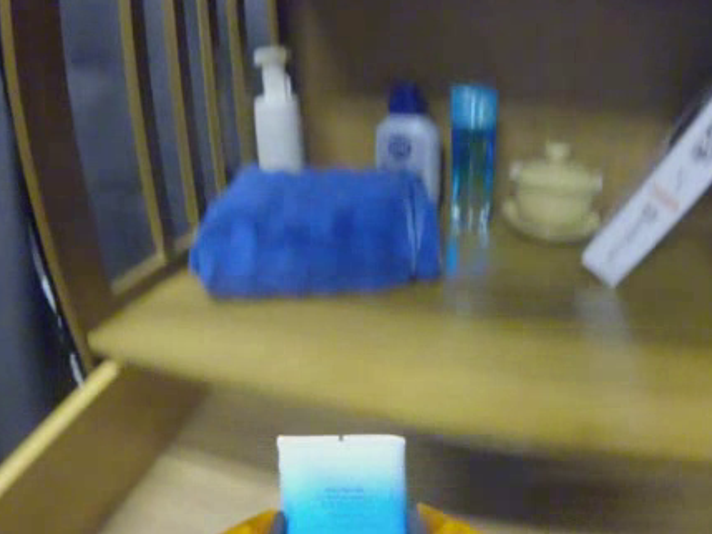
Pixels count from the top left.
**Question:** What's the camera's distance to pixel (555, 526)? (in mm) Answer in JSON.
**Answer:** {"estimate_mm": 303}

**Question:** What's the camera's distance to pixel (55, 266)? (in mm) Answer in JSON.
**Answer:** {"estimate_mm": 299}

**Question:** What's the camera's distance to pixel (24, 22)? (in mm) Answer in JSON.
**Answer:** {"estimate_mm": 237}

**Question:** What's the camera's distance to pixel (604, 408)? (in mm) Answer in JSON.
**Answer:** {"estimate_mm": 245}

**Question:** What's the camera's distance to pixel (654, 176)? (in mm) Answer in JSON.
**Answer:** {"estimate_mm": 320}

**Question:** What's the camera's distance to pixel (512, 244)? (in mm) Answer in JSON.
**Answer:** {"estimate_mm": 435}

